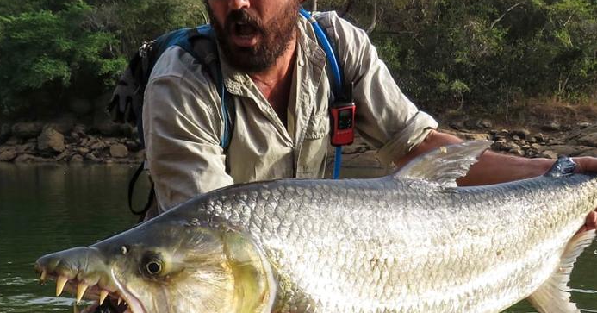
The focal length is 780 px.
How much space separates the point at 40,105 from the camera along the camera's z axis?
38.7 metres

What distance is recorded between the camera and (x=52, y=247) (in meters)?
11.5

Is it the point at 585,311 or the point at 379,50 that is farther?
the point at 379,50

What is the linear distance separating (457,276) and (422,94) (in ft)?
105

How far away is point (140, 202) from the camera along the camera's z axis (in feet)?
65.0

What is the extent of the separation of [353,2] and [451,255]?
116 ft

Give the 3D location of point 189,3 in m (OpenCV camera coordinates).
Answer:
(-4.71, -6.57, 34.08)

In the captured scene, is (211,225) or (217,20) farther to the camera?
(217,20)

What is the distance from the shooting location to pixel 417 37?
3560cm

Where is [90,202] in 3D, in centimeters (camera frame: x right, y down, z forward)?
(-465, 103, 1757)

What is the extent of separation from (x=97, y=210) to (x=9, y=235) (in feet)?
10.6

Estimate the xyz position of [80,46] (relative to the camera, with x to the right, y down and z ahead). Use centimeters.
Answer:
(-982, -496, 3564)

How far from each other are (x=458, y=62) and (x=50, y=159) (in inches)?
714

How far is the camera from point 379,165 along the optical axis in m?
27.9

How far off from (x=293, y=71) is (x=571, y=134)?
27838 millimetres

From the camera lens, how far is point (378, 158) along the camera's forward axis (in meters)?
4.07

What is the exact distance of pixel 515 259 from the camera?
3.15 m

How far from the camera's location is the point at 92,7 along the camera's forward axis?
3809cm

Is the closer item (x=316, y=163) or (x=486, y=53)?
(x=316, y=163)

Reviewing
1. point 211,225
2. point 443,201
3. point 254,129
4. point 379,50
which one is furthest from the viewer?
point 379,50

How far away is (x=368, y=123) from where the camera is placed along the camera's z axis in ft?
12.5

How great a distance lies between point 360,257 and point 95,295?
2.84ft

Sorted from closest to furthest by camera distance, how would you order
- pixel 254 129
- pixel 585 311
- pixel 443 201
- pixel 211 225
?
pixel 211 225 < pixel 443 201 < pixel 254 129 < pixel 585 311
